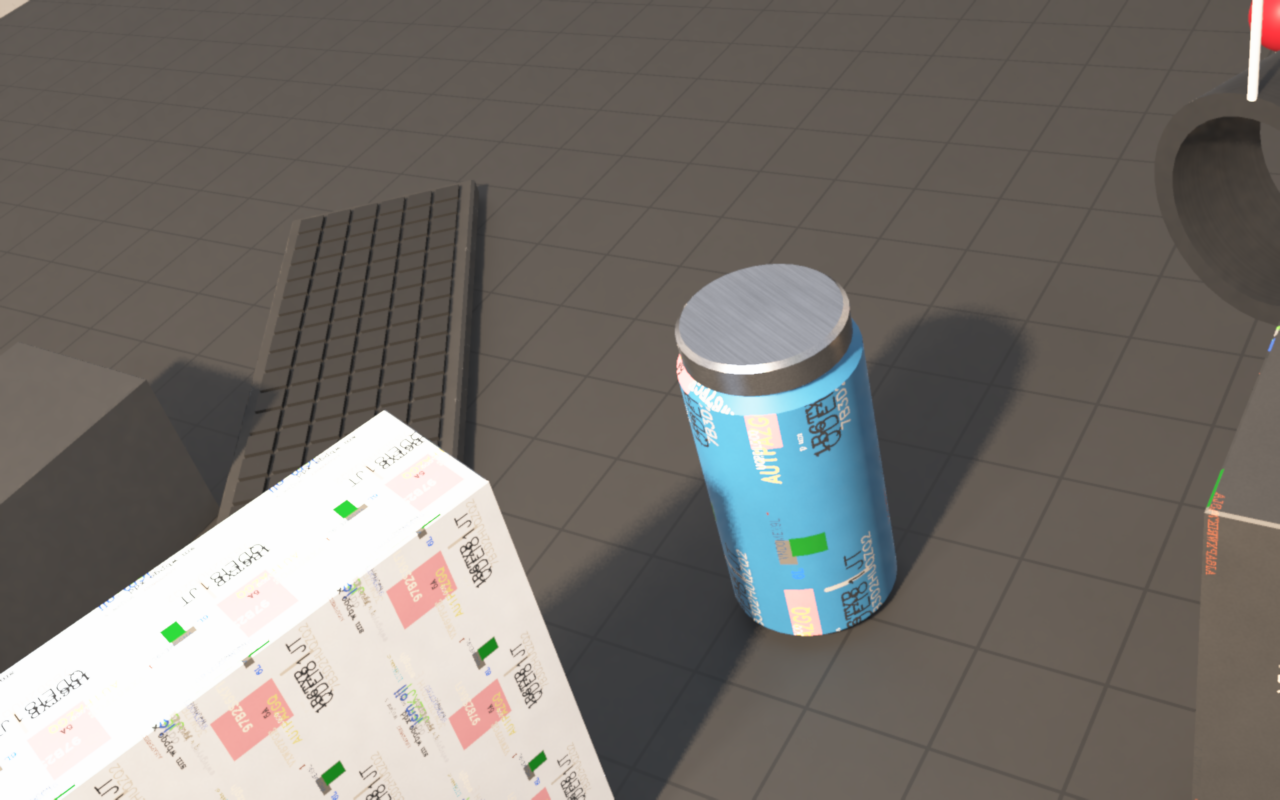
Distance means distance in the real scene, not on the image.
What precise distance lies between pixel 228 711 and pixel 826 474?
24.7 centimetres

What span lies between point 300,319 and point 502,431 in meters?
0.18

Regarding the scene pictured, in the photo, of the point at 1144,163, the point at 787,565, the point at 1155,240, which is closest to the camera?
the point at 787,565

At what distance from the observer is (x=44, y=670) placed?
1.332 feet

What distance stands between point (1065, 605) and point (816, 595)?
105 millimetres

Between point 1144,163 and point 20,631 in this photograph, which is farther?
point 1144,163

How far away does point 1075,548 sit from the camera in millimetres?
612

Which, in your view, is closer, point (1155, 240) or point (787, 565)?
point (787, 565)

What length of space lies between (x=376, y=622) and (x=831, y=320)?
0.676ft

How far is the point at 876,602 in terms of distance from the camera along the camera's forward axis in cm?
60.1

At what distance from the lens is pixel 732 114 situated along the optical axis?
3.194 feet

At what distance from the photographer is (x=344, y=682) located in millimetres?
419

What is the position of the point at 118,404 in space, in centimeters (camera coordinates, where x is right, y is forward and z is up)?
(-25.6, 69.2, -0.2)

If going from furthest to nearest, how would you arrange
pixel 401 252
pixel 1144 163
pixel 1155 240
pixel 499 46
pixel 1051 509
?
pixel 499 46
pixel 401 252
pixel 1144 163
pixel 1155 240
pixel 1051 509

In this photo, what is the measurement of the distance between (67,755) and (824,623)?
1.038ft

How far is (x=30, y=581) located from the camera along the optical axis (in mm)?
671

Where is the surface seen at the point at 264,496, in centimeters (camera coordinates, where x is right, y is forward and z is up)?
(-11.8, 44.5, -3.0)

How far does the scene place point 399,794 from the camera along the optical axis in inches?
17.82

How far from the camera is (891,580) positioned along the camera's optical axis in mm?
607

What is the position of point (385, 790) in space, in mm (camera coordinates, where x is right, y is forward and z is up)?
(-81, 448, -124)

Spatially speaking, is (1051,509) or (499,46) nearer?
(1051,509)

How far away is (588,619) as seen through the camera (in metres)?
0.64

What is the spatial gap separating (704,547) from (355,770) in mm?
259
